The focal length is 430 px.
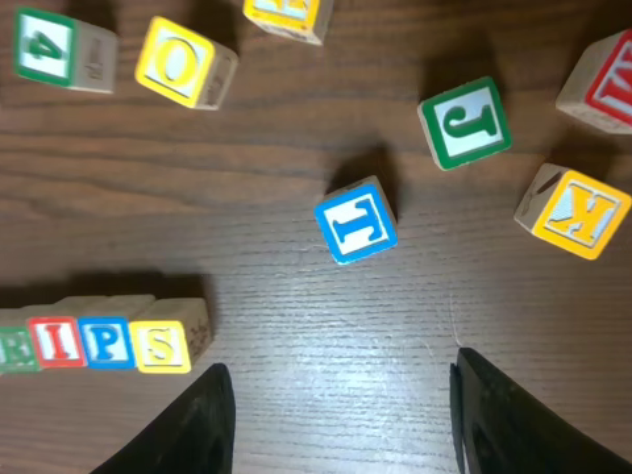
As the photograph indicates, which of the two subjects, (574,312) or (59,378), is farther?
(59,378)

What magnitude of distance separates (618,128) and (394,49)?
0.334ft

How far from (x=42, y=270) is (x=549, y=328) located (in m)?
0.291

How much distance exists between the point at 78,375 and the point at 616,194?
1.032 feet

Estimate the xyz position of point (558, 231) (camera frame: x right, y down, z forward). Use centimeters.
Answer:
(10.2, -0.2, 17.6)

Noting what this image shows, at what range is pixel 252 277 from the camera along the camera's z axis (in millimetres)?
239

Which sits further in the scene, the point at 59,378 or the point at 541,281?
the point at 59,378

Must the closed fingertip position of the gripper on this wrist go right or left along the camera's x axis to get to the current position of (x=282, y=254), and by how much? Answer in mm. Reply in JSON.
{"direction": "left", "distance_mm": 21}

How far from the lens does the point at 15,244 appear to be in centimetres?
26.0

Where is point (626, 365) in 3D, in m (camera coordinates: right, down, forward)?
(0.161, 0.067, 0.215)

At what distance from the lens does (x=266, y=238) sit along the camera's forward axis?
23.2 cm

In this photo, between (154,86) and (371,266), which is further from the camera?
(371,266)

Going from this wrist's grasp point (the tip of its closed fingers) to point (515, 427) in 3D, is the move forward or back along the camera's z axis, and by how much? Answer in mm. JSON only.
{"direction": "back", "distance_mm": 34}

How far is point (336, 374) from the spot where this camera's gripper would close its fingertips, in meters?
0.157

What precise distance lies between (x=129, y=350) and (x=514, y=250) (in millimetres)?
205

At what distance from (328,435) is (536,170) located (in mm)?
189

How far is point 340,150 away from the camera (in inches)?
8.38

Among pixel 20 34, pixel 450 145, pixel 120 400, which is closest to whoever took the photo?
pixel 450 145

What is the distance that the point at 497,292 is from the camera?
8.55 inches

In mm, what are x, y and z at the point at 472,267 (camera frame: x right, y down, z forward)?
(80, 16, 216)

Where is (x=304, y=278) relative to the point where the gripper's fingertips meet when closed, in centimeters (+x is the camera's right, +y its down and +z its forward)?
(-0.9, -1.2, 13.9)

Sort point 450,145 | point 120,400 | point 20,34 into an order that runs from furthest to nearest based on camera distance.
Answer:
point 120,400, point 20,34, point 450,145

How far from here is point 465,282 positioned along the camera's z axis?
0.219 m

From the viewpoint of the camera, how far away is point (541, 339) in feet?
0.719

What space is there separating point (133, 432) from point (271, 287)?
5.69 inches

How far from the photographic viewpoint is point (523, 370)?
22.5 cm

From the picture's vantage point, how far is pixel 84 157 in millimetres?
238
